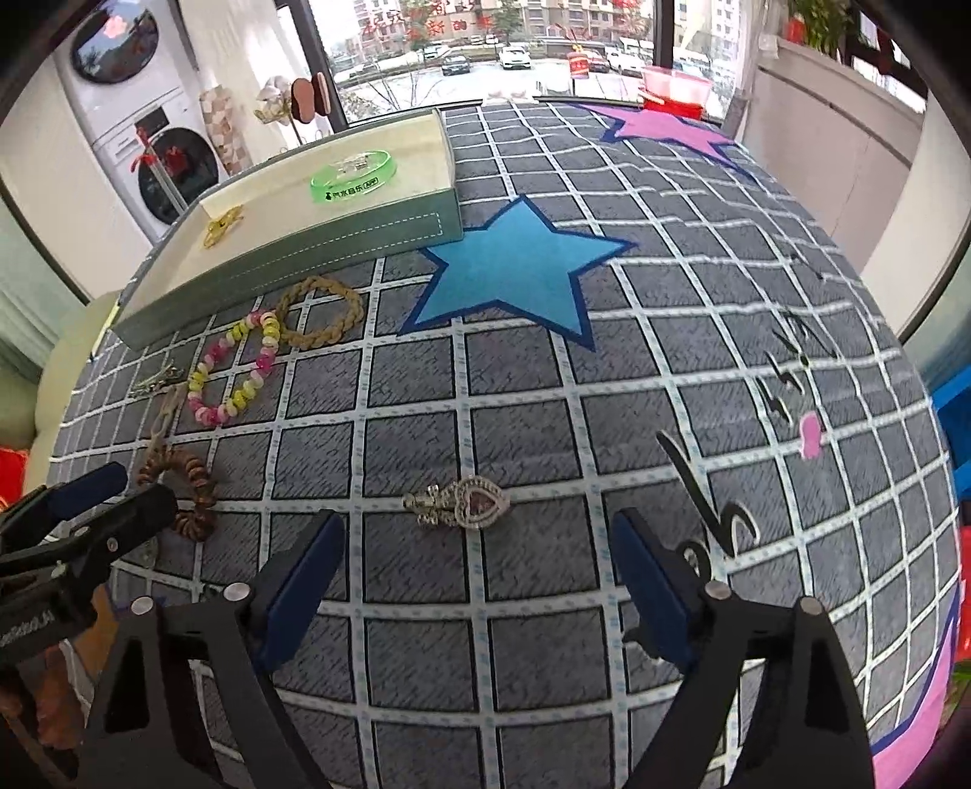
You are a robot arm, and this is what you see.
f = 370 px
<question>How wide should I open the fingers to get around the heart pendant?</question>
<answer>I'd say 0.017m.</answer>
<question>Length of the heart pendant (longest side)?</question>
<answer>Around 0.033m long.</answer>
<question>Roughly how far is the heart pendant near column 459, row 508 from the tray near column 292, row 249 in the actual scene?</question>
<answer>~0.172m</answer>
